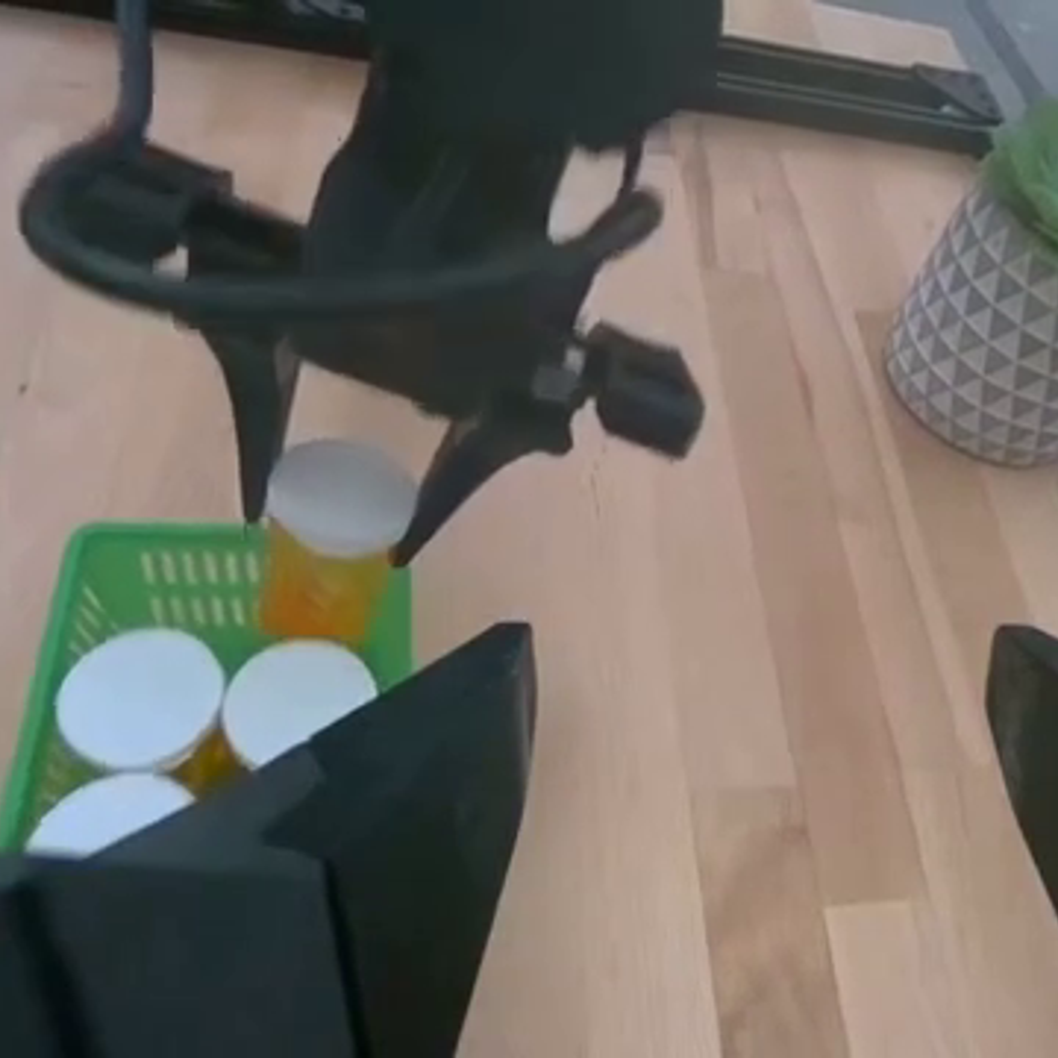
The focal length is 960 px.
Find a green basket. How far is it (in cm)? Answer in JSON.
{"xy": [157, 574], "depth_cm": 32.4}
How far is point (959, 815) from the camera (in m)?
0.404
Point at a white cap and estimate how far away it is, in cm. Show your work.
Pixel: (301, 689)
Edge pixels: (225, 732), (352, 653)
Apparent size = √((352 − 225)² + (732 − 653)²) = 150 px
Actual size ≈ 4.3 cm
Depth = focal length × actual size / apparent size = 960 × 4.3 / 150 = 27.5 cm
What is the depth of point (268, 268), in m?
0.246
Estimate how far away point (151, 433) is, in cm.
41.7
